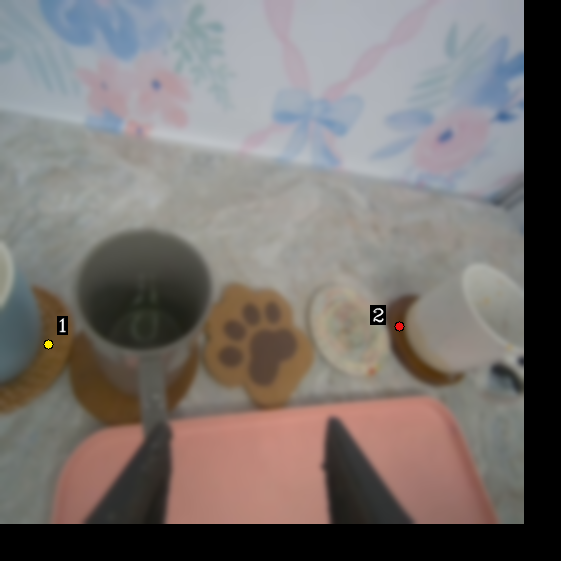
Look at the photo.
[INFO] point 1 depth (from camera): 25.4cm.
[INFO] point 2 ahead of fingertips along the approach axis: 23.3cm.
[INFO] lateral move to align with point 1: Left 16.6cm.
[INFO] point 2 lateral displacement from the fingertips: Right 19.8cm.
